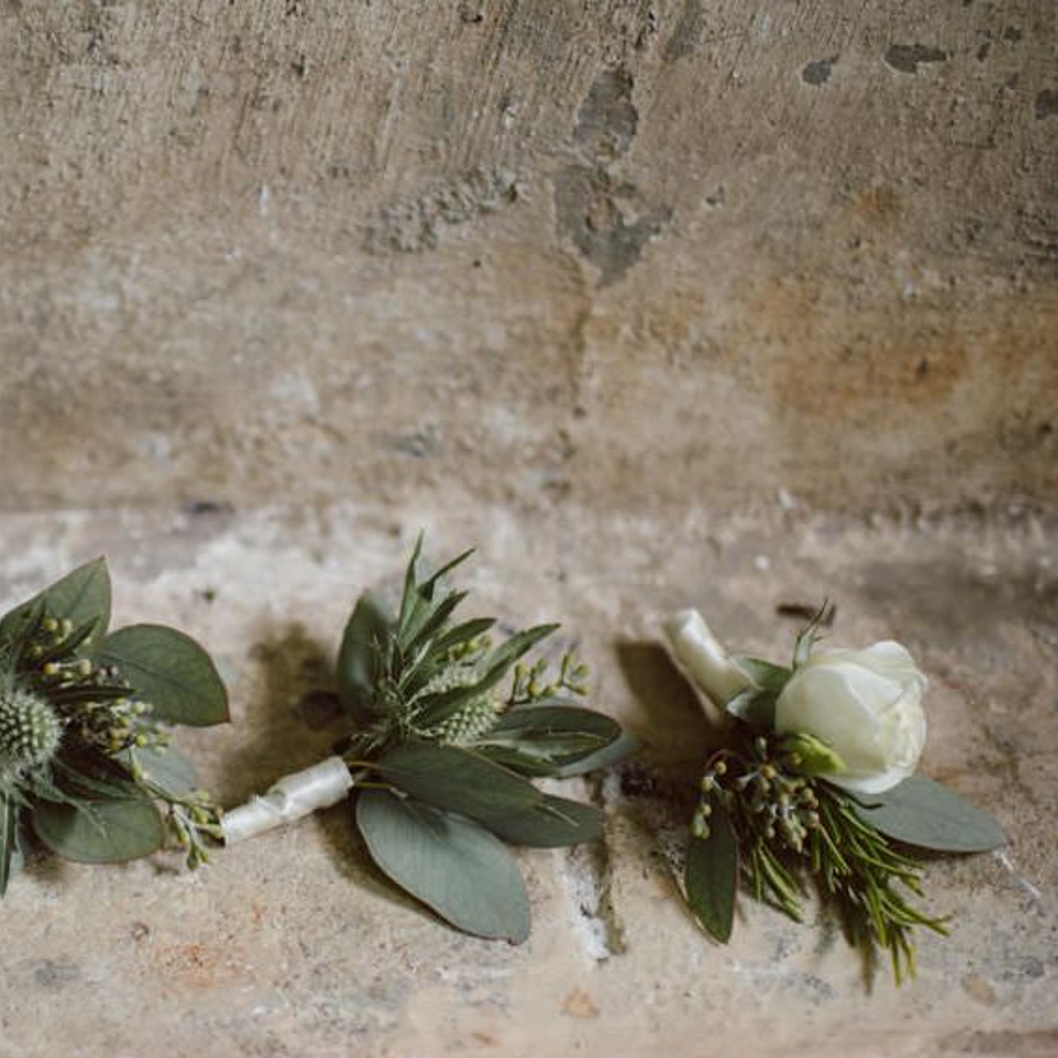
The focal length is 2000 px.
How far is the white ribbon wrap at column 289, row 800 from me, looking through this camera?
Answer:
0.567 metres
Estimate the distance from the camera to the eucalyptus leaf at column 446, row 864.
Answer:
0.556 metres
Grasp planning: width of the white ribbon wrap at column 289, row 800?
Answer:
0.012 metres
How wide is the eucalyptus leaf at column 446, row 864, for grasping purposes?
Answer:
0.026 metres
